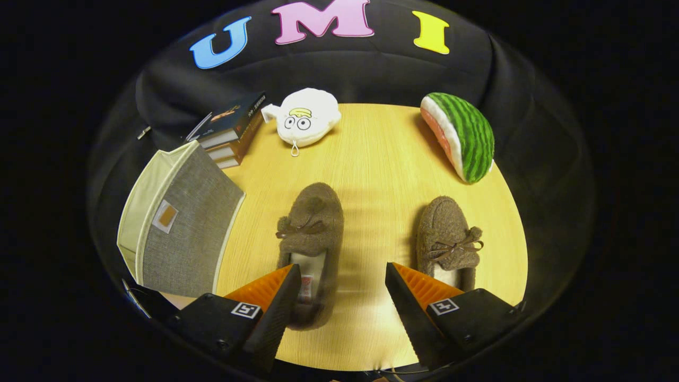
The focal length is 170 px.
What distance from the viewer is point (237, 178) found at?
36.7cm

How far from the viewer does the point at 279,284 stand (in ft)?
0.35

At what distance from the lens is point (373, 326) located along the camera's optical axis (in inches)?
7.53

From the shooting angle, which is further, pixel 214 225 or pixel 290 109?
pixel 290 109

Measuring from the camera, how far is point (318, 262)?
170 millimetres

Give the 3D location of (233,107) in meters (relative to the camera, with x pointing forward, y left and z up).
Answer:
(0.377, 0.336, 0.314)

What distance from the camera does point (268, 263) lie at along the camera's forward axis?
256mm

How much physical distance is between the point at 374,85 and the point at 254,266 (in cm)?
76.9

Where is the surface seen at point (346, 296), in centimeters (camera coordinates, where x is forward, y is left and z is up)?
(22.5, -0.3, -17.2)

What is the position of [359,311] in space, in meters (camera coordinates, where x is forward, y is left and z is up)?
(0.209, -0.024, -0.197)

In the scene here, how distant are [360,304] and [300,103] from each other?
0.47m

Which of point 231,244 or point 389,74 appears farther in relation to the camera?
point 389,74

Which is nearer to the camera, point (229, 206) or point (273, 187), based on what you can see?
point (229, 206)

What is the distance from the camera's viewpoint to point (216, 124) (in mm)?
316

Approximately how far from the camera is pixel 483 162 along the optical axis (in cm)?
26.3

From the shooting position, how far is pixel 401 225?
279mm

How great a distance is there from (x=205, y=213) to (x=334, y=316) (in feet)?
0.92

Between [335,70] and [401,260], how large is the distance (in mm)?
720

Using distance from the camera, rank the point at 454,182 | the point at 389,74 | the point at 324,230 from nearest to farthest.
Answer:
1. the point at 324,230
2. the point at 454,182
3. the point at 389,74

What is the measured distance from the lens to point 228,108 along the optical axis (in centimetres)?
37.9

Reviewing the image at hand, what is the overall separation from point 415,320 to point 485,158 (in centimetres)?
35.6

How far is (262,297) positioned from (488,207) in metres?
0.40

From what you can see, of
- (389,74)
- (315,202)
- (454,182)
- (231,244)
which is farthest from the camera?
(389,74)
